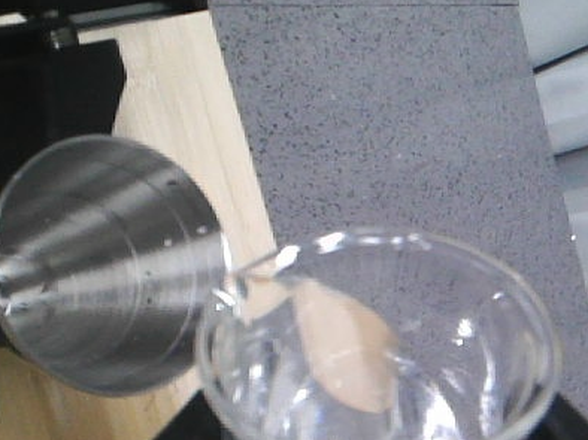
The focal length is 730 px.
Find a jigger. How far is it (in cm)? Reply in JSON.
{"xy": [99, 266], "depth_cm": 15.1}
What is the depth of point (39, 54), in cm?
14.8
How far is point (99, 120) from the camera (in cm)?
16.1
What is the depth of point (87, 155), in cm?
13.3
